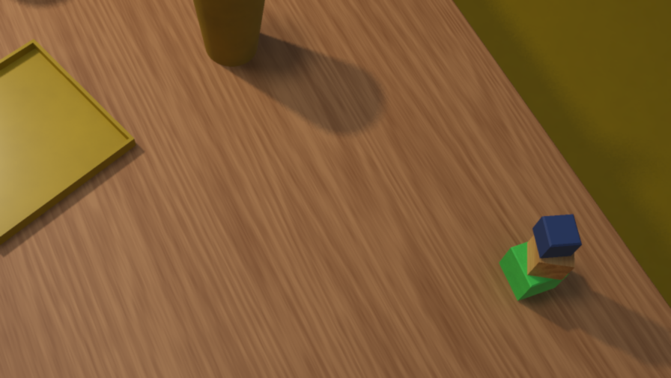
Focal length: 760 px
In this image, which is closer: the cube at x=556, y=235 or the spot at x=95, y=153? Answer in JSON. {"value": "cube at x=556, y=235"}
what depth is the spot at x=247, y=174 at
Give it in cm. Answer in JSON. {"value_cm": 64.9}
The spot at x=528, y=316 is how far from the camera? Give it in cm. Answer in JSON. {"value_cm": 61.5}
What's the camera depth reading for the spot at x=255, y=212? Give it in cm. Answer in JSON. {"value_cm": 63.4}
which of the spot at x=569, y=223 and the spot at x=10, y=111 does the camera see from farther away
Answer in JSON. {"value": "spot at x=10, y=111"}
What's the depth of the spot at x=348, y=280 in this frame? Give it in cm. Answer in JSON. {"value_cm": 61.4}
